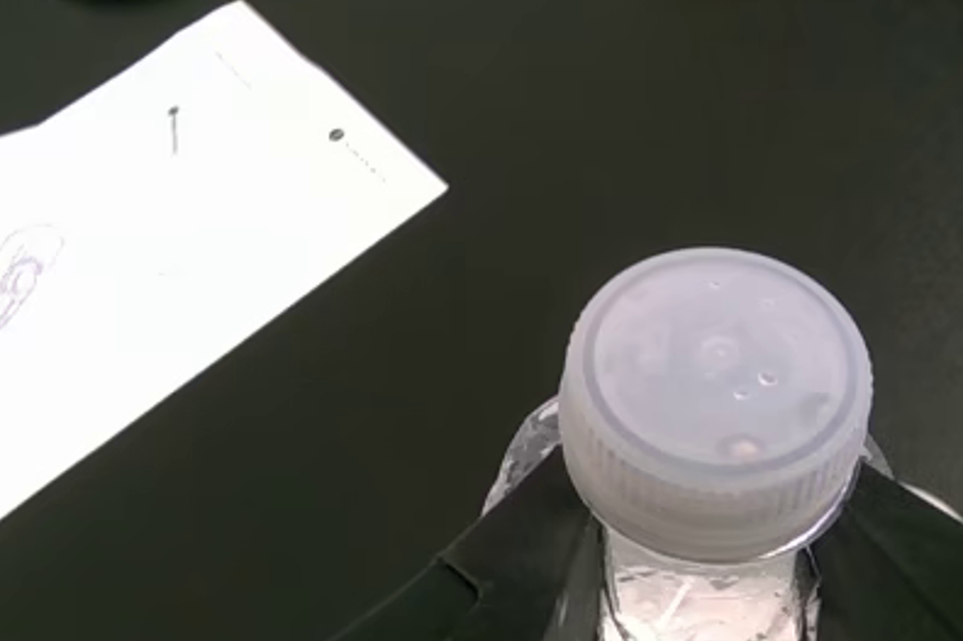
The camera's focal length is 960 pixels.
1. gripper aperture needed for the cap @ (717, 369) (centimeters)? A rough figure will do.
Around 3 cm, I'd say.
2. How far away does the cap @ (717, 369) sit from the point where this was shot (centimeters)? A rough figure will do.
Estimated at 9 cm.
